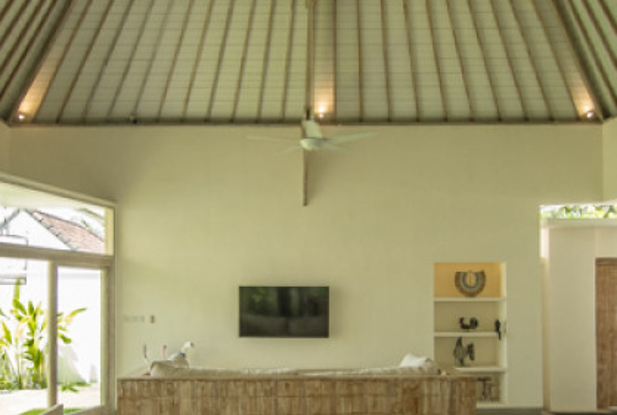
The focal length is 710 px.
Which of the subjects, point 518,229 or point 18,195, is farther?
point 518,229

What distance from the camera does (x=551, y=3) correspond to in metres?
8.82

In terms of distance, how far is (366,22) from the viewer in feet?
29.9

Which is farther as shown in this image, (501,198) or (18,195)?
(501,198)

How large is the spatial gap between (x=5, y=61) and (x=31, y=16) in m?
0.60

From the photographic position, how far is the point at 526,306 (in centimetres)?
934

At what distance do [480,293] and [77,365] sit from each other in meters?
5.34

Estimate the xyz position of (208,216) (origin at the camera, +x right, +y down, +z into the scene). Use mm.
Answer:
(-1333, 146, 9427)

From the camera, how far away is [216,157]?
955cm

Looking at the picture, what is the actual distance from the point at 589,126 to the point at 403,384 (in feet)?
19.5

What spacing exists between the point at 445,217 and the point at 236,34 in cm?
356

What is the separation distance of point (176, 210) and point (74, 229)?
52.5 inches

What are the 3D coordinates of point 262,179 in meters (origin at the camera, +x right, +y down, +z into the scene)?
(-0.63, -0.34, 9.50)

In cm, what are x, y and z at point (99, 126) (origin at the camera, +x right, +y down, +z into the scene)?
(-279, -104, 955)

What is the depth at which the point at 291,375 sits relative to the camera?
5.21 meters

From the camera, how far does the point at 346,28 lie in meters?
9.15

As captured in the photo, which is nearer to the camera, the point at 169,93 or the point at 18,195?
the point at 18,195

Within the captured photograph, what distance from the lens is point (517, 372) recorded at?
927 centimetres

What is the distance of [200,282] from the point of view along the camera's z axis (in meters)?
9.30

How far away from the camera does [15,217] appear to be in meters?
7.82

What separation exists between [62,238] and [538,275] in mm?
6082
